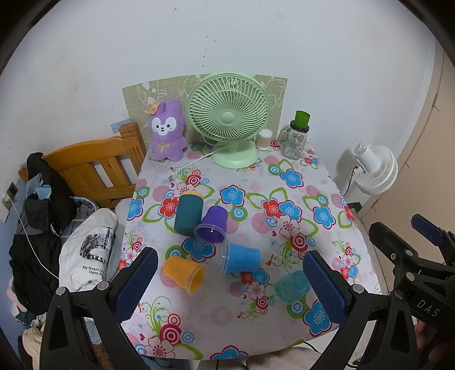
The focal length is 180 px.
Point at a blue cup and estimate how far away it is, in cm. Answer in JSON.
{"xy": [241, 258], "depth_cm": 34.8}
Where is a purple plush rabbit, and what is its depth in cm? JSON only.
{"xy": [167, 131], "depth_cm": 54.4}
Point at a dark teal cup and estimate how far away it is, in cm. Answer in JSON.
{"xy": [187, 211], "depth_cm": 42.5}
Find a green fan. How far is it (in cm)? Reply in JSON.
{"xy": [229, 113], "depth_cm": 40.1}
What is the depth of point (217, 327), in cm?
30.3
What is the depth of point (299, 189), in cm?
55.5
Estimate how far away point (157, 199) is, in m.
0.52
